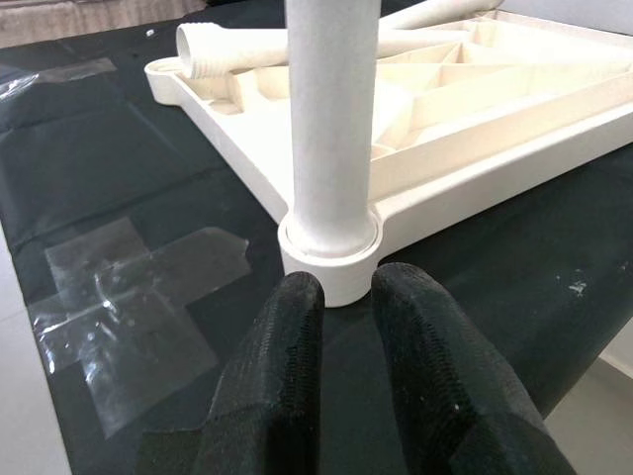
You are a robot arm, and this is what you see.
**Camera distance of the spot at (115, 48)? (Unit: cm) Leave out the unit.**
57.6

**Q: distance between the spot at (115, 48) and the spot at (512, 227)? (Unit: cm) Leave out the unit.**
58.8

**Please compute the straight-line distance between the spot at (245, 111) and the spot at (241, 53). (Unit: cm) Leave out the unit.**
4.6

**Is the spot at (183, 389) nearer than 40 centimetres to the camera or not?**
yep

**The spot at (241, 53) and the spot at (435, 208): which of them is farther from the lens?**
spot at (241, 53)

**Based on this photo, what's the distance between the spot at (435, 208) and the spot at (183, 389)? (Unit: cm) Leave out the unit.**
15.7

